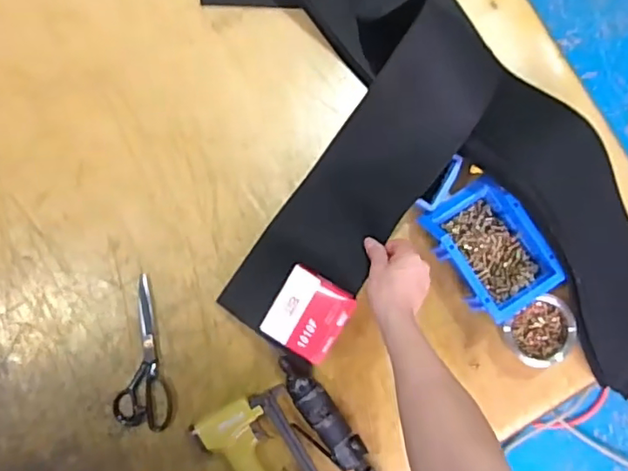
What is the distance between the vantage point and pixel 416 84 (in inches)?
29.94

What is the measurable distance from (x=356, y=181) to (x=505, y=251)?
257 mm

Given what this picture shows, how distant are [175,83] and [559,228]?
59.7 cm

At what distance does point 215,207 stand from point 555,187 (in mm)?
489

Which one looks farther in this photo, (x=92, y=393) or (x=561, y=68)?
(x=561, y=68)

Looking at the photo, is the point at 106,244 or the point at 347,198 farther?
the point at 106,244

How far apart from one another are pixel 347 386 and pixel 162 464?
287mm

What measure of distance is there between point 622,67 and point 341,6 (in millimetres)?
1043

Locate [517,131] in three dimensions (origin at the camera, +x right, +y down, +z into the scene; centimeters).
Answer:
(27.8, -14.1, 78.9)

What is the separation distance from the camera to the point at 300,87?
0.892 meters

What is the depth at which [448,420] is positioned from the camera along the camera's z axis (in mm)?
546

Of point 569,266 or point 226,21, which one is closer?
point 569,266

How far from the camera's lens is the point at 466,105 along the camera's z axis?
30.54 inches

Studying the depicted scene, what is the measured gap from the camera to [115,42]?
87.4cm

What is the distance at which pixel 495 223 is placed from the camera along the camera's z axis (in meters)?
0.854

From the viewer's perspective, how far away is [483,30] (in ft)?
3.096

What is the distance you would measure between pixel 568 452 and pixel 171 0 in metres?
1.342

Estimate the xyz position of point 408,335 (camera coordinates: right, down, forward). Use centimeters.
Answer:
(10.6, 11.3, 64.5)

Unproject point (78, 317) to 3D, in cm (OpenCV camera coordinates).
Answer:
(-34.4, 12.0, 84.1)

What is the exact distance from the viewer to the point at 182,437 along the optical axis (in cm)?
81.8

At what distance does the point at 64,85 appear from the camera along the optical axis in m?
0.865
